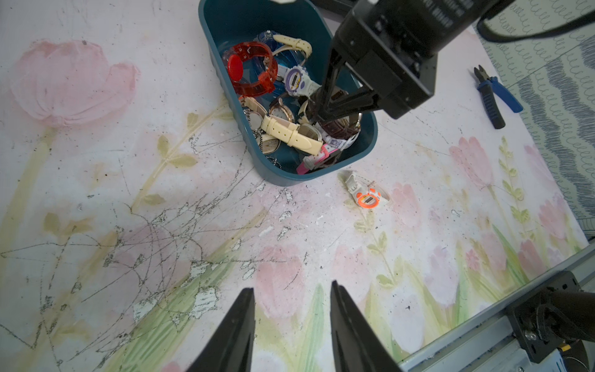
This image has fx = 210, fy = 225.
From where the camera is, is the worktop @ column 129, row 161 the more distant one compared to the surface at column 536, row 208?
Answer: no
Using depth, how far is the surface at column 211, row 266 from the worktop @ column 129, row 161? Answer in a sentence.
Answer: My estimate is 138 mm.
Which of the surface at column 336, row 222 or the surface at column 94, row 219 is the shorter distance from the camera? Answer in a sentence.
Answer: I'd say the surface at column 94, row 219.
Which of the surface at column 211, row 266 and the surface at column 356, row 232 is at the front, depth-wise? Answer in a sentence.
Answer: The nearer one is the surface at column 211, row 266.
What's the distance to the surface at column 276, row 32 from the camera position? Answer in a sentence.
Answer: It's 315 mm away.
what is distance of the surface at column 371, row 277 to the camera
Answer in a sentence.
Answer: I'd say 270 mm.
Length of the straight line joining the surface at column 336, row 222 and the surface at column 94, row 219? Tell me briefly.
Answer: approx 261 mm
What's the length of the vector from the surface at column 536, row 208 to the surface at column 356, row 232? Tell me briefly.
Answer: roughly 435 mm
